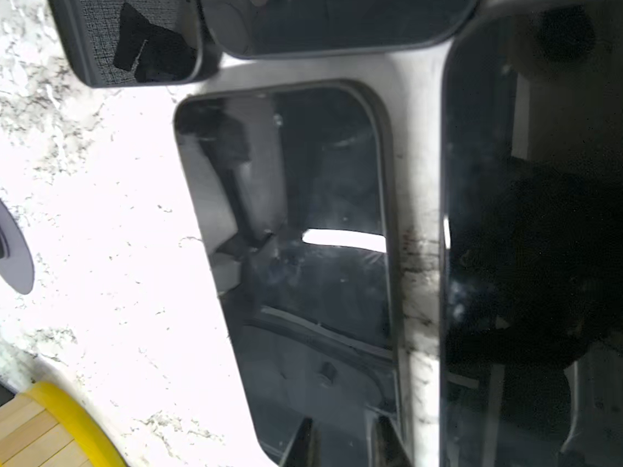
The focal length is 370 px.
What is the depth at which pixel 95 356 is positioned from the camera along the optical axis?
0.253 metres

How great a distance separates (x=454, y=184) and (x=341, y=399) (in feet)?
0.262

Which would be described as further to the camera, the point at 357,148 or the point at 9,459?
the point at 9,459

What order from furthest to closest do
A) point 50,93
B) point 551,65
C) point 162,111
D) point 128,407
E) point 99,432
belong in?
point 99,432
point 128,407
point 50,93
point 162,111
point 551,65

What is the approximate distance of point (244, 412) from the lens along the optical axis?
17.8 centimetres

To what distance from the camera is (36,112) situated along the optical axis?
0.584 ft

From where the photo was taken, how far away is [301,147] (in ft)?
0.313

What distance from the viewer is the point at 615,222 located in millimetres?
63

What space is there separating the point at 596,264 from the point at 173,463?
0.271 meters

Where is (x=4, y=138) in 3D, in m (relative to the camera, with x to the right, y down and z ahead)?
(-0.158, -0.046, 0.206)

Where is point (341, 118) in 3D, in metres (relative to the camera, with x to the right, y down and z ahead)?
(0.007, -0.026, 0.087)

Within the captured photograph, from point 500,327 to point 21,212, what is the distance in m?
0.260

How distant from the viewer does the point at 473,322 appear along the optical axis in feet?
0.286

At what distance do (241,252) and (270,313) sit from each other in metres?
0.022

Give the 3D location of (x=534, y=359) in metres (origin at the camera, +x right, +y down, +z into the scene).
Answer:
(0.052, 0.028, 0.082)

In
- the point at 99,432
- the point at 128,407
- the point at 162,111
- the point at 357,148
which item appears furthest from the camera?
the point at 99,432

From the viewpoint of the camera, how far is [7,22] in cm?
16.3

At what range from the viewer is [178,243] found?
15.6cm

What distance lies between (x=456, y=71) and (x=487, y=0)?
1.2 centimetres

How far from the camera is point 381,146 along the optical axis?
0.084 metres

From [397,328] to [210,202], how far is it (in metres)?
0.069

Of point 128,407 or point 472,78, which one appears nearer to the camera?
point 472,78
